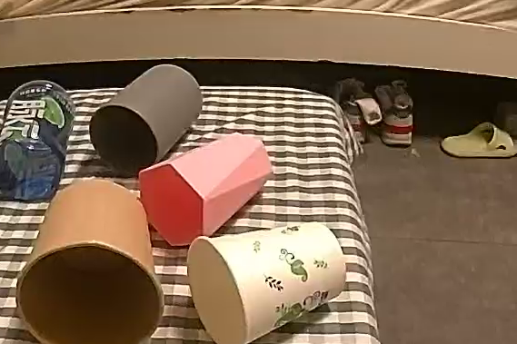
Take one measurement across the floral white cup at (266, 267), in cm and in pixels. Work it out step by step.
Physical span ~ 5.7 cm
Endpoints: (261, 230), (276, 329)
Apparent span = sqrt((276 - 261)**2 + (329 - 230)**2) = 100 px
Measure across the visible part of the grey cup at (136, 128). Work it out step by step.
Physical span ~ 11.3 cm
Endpoints: (102, 158), (195, 79)
Apparent span = sqrt((195 - 102)**2 + (158 - 79)**2) = 122 px
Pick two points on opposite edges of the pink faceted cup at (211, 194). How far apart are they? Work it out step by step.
Physical span ~ 5.7 cm
Endpoints: (190, 150), (225, 222)
Apparent span = sqrt((225 - 190)**2 + (222 - 150)**2) = 80 px
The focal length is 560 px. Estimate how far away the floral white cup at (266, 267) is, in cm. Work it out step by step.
Distance = focal length * physical span / apparent span = 560 * 5.7 / 100 = 31.9 cm
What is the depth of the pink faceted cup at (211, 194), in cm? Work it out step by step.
Distance = focal length * physical span / apparent span = 560 * 5.7 / 80 = 39.9 cm
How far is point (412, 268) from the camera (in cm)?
110.2
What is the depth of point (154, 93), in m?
0.469
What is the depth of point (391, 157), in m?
1.415
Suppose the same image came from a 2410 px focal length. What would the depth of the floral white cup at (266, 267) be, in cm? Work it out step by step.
Distance = focal length * physical span / apparent span = 2410 * 5.7 / 100 = 137.4 cm
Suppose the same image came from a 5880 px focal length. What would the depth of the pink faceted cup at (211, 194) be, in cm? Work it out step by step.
Distance = focal length * physical span / apparent span = 5880 * 5.7 / 80 = 418.9 cm
